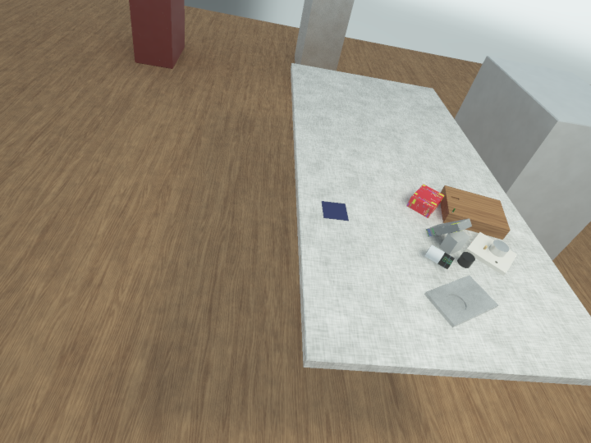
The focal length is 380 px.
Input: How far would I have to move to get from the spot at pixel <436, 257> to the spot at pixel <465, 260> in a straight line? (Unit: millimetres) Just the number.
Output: 77
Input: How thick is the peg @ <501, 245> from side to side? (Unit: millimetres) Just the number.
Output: 42
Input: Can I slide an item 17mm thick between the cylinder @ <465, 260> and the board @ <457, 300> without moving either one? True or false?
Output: True
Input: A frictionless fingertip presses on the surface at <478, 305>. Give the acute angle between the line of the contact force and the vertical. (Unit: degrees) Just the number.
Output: 0
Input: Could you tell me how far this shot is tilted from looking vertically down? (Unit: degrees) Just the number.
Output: 48
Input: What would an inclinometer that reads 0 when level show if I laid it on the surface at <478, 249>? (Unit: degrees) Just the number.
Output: 1
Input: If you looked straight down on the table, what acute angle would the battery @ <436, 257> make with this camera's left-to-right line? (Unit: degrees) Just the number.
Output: 36
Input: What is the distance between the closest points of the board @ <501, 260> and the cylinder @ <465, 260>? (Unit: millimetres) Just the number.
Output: 28
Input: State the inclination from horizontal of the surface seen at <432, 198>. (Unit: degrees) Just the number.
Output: 0
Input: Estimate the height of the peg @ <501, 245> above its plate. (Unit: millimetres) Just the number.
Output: 21
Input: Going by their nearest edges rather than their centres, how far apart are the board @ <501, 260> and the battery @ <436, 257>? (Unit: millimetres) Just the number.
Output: 80
